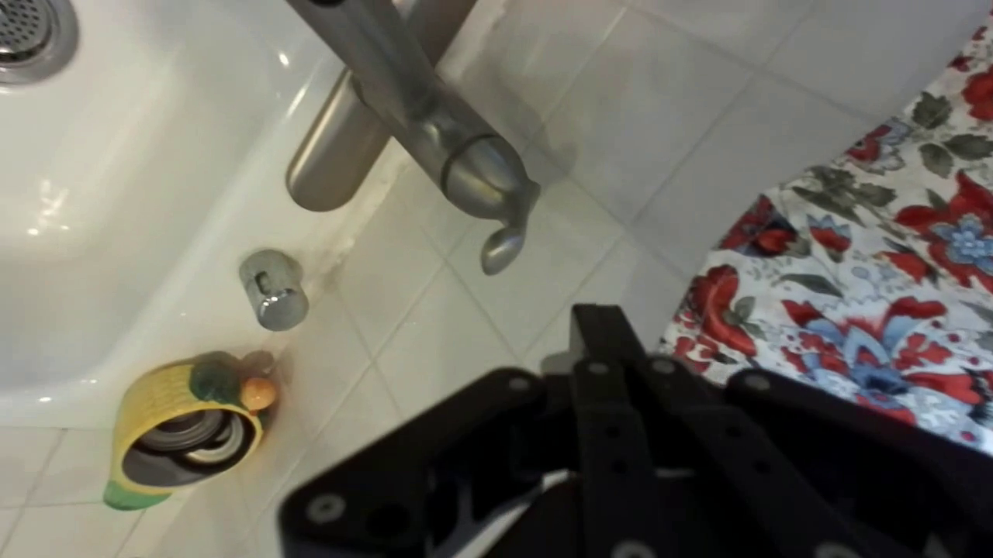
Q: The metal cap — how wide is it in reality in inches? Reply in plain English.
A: Approximately 1.8 inches.
